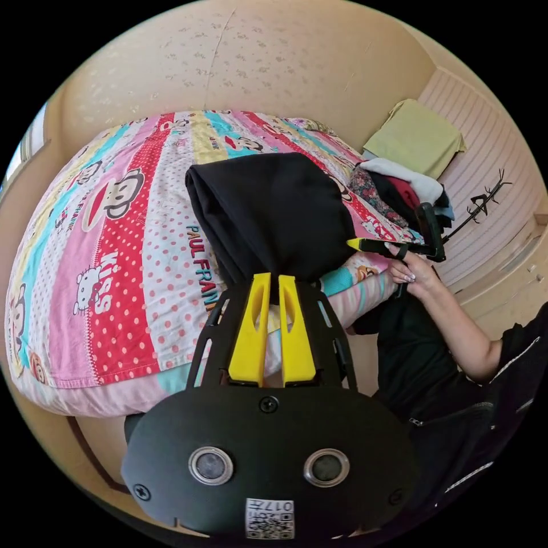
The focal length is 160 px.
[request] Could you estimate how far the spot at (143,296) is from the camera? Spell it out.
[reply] sixteen centimetres
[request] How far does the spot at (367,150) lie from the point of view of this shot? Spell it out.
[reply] one hundred forty-five centimetres
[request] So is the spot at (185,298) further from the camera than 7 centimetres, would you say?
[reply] yep
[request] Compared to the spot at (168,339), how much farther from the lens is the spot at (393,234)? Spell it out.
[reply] twenty-six centimetres
